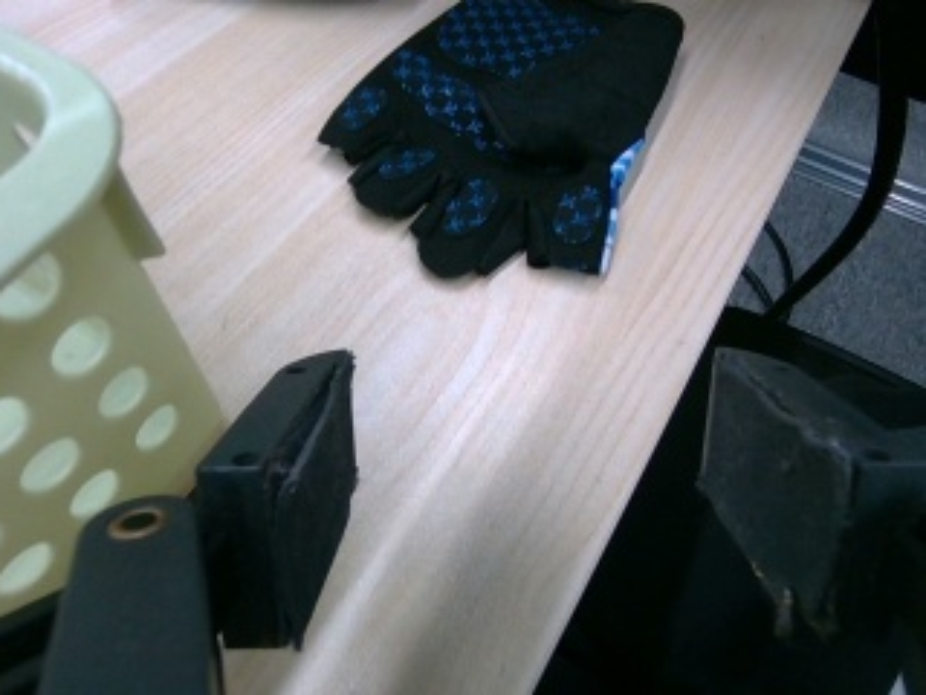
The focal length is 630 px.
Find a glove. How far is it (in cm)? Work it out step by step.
Position in the image: (484, 128)
Edges: (319, 139), (640, 139)
Span in the image = 640 − 319 = 321 px
Actual span ≈ 9.3 cm
Depth = focal length × actual span / span in the image = 630 × 9.3 / 321 = 18.3 cm
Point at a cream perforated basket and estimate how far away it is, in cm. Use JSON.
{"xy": [47, 415], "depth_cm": 9.0}
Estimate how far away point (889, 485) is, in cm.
6.4
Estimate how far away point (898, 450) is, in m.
0.067
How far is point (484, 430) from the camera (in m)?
0.144
